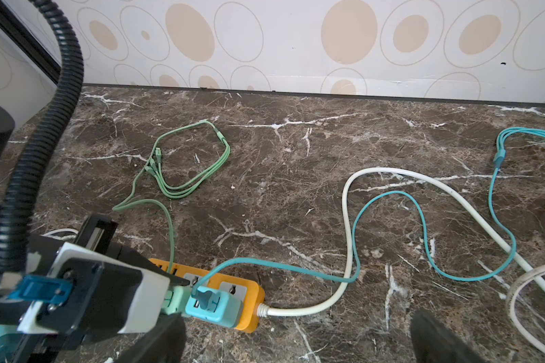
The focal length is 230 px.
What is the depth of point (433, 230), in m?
0.316
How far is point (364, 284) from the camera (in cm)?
28.7
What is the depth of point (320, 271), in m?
0.300
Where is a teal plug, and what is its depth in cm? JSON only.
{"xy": [218, 309], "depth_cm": 21.3}
